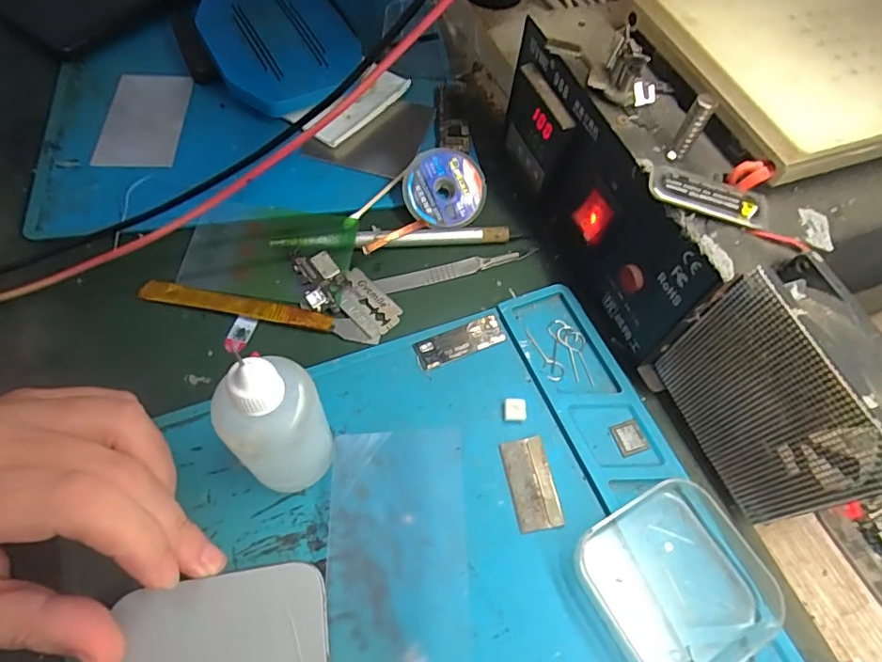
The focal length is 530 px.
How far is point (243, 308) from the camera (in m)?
0.26
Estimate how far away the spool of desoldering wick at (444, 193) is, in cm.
29.5
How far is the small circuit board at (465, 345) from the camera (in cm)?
25.9
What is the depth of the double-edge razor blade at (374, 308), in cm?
26.9
